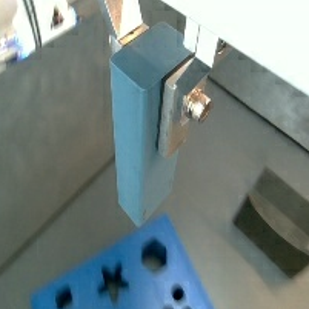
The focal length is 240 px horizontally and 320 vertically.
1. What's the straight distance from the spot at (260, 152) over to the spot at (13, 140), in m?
0.500 m
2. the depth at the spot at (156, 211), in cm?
46.2 cm
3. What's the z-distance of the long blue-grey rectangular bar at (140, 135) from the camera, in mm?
131 mm
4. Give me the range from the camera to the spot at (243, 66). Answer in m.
0.629 m
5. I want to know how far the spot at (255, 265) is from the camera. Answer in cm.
42.4 cm
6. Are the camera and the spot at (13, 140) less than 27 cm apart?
nope
